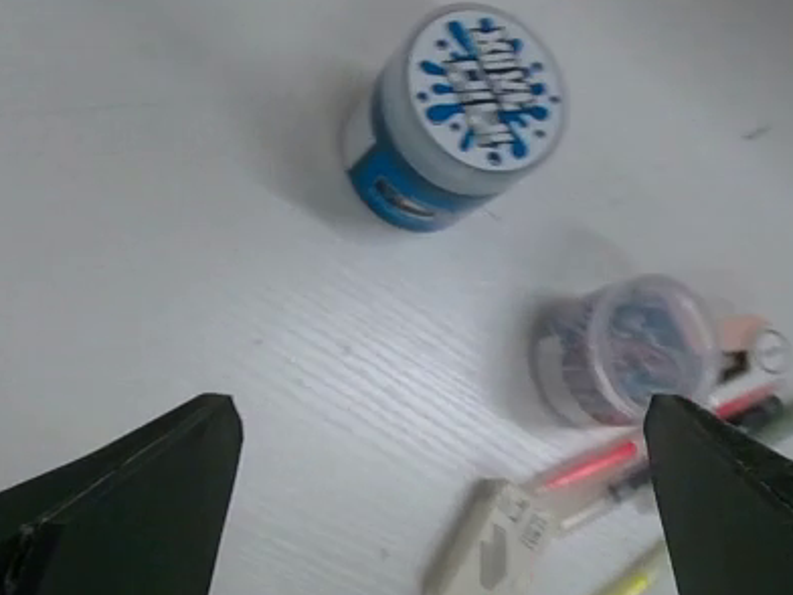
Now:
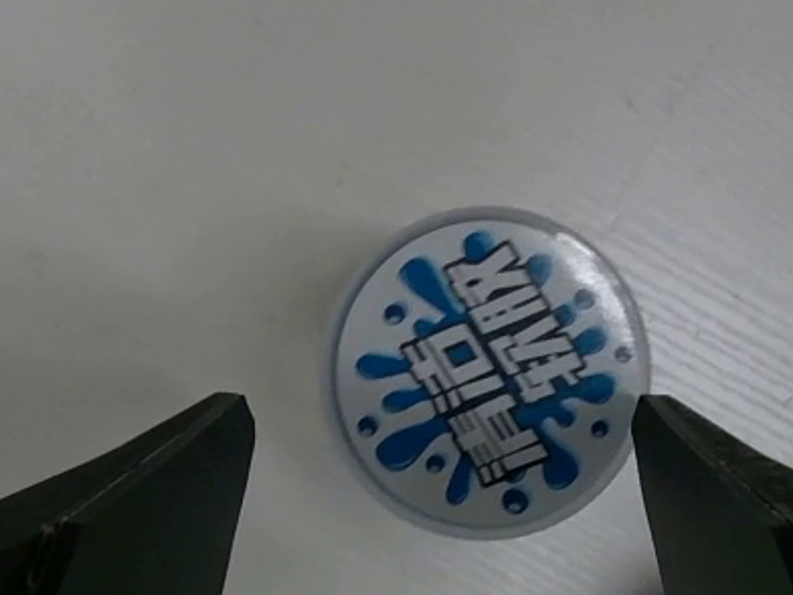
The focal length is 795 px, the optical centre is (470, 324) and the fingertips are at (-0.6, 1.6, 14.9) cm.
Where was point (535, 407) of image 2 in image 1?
[508, 114]
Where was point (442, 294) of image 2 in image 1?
[467, 42]
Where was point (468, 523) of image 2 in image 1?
[470, 165]
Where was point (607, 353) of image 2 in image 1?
[546, 97]
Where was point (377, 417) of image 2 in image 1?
[427, 94]
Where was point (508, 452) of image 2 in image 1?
[493, 132]
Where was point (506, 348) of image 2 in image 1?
[496, 80]
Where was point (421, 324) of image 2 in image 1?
[454, 54]
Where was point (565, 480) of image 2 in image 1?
[520, 156]
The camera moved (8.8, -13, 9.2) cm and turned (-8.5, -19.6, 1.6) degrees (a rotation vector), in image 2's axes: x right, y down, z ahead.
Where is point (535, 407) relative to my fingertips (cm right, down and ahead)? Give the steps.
Match in image 1: (508, 114)
Lens distortion: small
Corrected for the turn = (508, 114) rotated by (8.5, 19.6, -1.6) degrees = (799, -48)
Disparity in y = -48 − 407 = -455 px
Pixels from centre = -48 − 324 = -372 px
Depth = (focal length × move down − pixels from centre × move ahead) ÷ disparity = (795 × (-13) − (-372) × 9.2) ÷ (-455) = (-10335 − (-3422.4)) ÷ (-455) = -6912.6 ÷ (-455) = 15.2 cm
Right of the camera = (x − centre x) × depth ÷ focal length = (535 − 470) × 15.2 ÷ 795 = 1.2 cm
Down from the camera = (y − centre y) × depth ÷ focal length = (407 − 324) × 15.2 ÷ 795 = 1.6 cm
Offset = (right, down, depth) − fingertips = (1.2, 1.6, 15.2) − (-0.6, 1.6, 14.9) = (1.8, 0.0, 0.3) cm
Is that point where the fingertips would close? yes
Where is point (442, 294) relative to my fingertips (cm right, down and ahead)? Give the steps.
Match in image 1: (467, 42)
Lens distortion: small
Corrected for the turn = (467, 42) rotated by (8.5, 19.6, -1.6) degrees = (749, -127)
Disparity in y = -127 − 294 = -421 px
Pixels from centre = -127 − 324 = -451 px
Depth = (focal length × move down − pixels from centre × move ahead) ÷ disparity = (795 × (-13) − (-451) × 9.2) ÷ (-421) = (-10335 − (-4149.2)) ÷ (-421) = -6185.8 ÷ (-421) = 14.7 cm
Right of the camera = (x − centre x) × depth ÷ focal length = (442 − 470) × 14.7 ÷ 795 = -0.5 cm
Down from the camera = (y − centre y) × depth ÷ focal length = (294 − 324) × 14.7 ÷ 795 = -0.6 cm
Offset = (right, down, depth) − fingertips = (-0.5, -0.6, 14.7) − (-0.6, 1.6, 14.9) = (0.1, -2.2, -0.2) cm
Is that point where the fingertips would close? maybe
